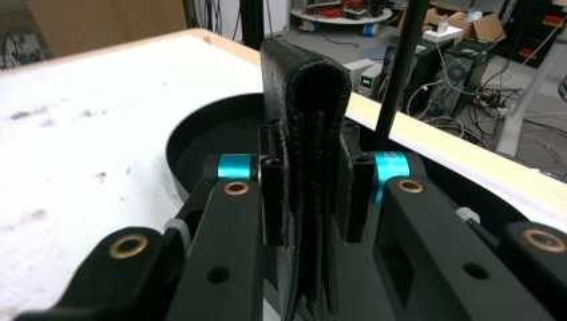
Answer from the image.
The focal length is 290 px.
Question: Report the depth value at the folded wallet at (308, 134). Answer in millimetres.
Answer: ~88mm

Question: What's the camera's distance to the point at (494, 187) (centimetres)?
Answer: ~26.0cm

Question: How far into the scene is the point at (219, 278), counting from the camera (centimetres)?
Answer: ~5.2cm

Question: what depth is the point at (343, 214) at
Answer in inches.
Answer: ~3.5in

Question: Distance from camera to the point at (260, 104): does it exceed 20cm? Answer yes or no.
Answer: yes

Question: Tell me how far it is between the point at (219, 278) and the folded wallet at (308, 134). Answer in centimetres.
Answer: ~5.0cm

